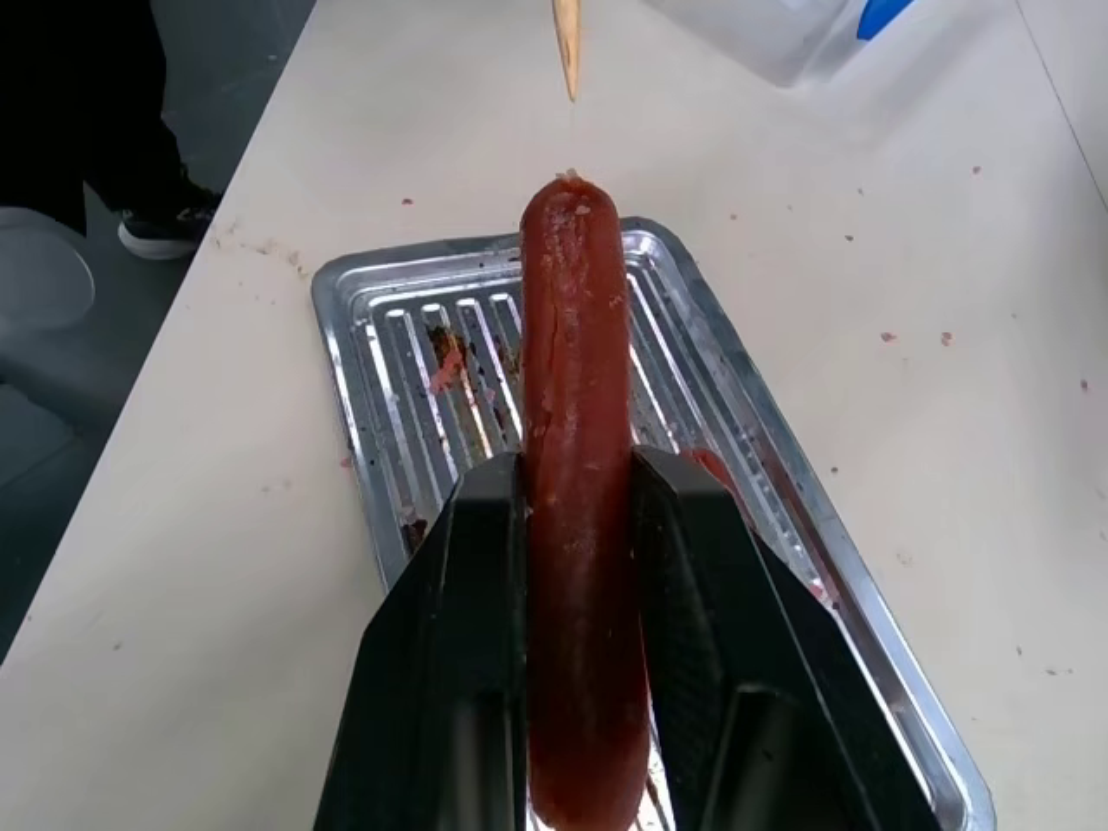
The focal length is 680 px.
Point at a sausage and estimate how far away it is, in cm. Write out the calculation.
Position in the image: (586, 670)
Edge pixels: (529, 504), (628, 502)
Size in pixels = sqrt((628 - 529)**2 + (504 - 502)**2) = 99 px
Actual size ~ 1.3 cm
Distance = focal length * actual size / size in pixels = 680 * 1.3 / 99 = 8.9 cm
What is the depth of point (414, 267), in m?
0.241
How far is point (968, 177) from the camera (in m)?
0.340
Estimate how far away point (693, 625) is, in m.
0.064
